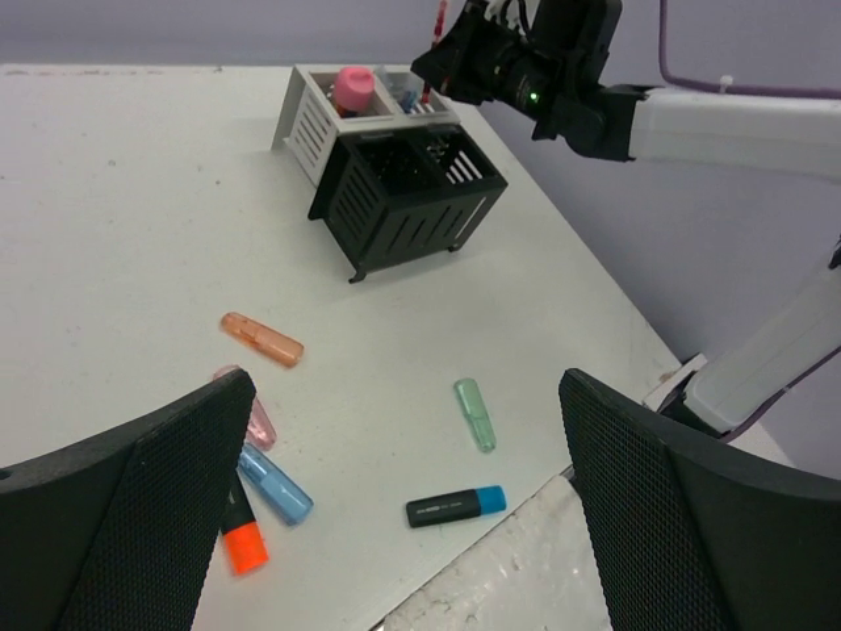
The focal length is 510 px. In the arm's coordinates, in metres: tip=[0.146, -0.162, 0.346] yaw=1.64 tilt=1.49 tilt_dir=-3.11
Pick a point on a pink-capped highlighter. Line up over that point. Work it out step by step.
Pink-capped highlighter: pixel (260, 434)
Where the gripper would land: (240, 589)
Gap right in the image ≈ -0.008 m, after correcting for the viewing angle (in raw pixels, the point is right of the landing spot)
Gap up in the image ≈ 0.124 m
Image right, in the arm's axes = (cos(yaw), sin(yaw)) = (cos(1.64), sin(1.64)) = (-0.069, 0.998)
Image up, in the arm's axes = (-sin(yaw), cos(yaw)) = (-0.998, -0.069)
Move = gap right × image right + gap up × image up = -0.008 × (-0.069, 0.998) + 0.124 × (-0.998, -0.069) = (-0.123, -0.017) m
Target = tip + move = (0.146, -0.162) + (-0.123, -0.017) = (0.023, -0.179) m
Distance to move = √((-0.123)² + (-0.017)²) = 0.124 m
Lined up before the move (within 0.02 m)? 0.124 ≥ 0.02, so no
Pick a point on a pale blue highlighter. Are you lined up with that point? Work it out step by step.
Pale blue highlighter: pixel (287, 498)
Where the gripper would land: (240, 589)
Gap right in the image ≈ 0.023 m
Gap up in the image ≈ 0.070 m
Image right, in the arm's axes = (cos(yaw), sin(yaw)) = (cos(1.64), sin(1.64)) = (-0.069, 0.998)
Image up, in the arm's axes = (-sin(yaw), cos(yaw)) = (-0.998, -0.069)
Move = gap right × image right + gap up × image up = 0.023 × (-0.069, 0.998) + 0.070 × (-0.998, -0.069) = (-0.071, 0.018) m
Target = tip + move = (0.146, -0.162) + (-0.071, 0.018) = (0.075, -0.144) m
Distance to move = √((-0.071)² + 0.018²) = 0.073 m
Lined up (within 0.02 m)? 0.073 ≥ 0.02, so no
